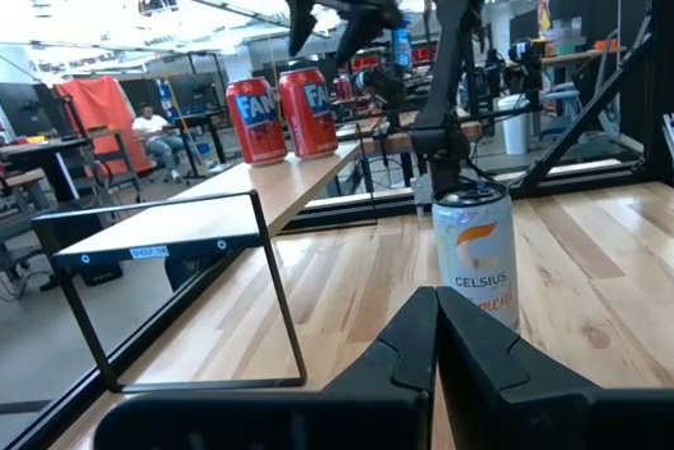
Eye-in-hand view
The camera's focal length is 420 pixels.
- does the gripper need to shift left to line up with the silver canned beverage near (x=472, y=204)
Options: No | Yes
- No
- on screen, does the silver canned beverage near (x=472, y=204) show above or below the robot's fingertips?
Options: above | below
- above
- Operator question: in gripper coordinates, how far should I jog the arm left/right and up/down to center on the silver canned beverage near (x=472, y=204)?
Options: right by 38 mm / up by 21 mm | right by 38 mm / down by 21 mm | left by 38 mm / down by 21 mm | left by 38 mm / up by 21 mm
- right by 38 mm / down by 21 mm
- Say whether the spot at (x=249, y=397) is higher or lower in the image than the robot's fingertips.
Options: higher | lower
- lower
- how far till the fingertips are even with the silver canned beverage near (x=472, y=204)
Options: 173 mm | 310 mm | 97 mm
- 173 mm
